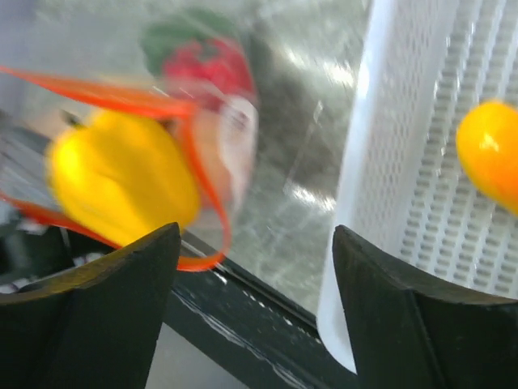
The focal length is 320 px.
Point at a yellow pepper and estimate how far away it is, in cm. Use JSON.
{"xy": [121, 178], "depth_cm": 18.5}
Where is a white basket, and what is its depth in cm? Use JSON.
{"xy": [439, 57], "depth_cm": 26.8}
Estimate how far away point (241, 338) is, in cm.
40.4
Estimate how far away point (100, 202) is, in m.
0.18
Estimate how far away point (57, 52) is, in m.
0.49
